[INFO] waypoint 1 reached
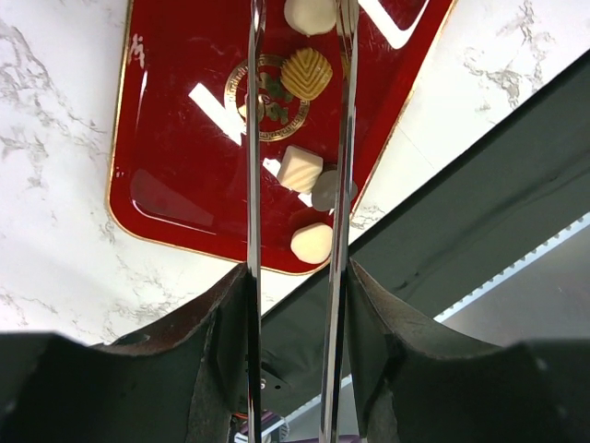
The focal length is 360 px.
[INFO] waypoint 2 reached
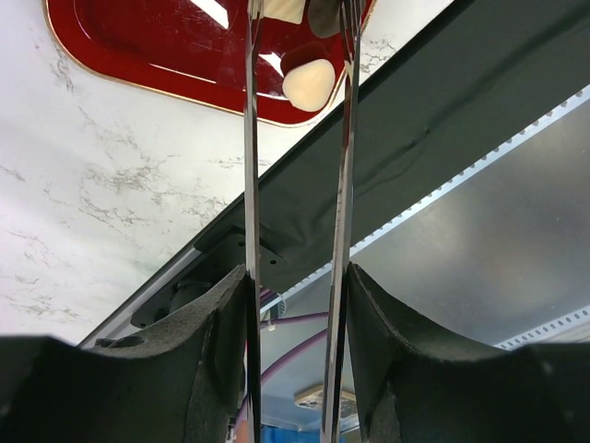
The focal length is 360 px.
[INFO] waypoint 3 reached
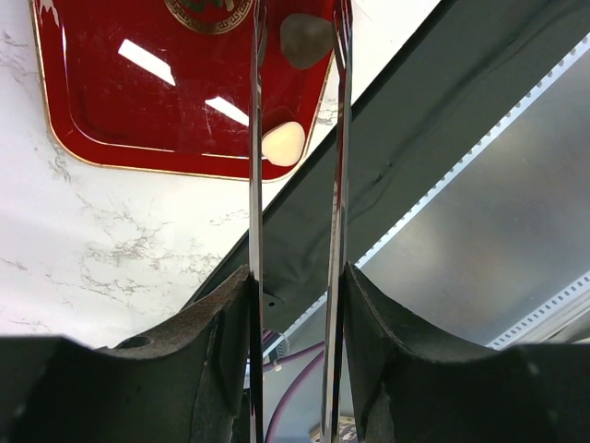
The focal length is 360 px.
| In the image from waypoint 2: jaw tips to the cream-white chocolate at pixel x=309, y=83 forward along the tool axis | 13 cm. |
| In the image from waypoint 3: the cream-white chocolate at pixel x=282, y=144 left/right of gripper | Left. |
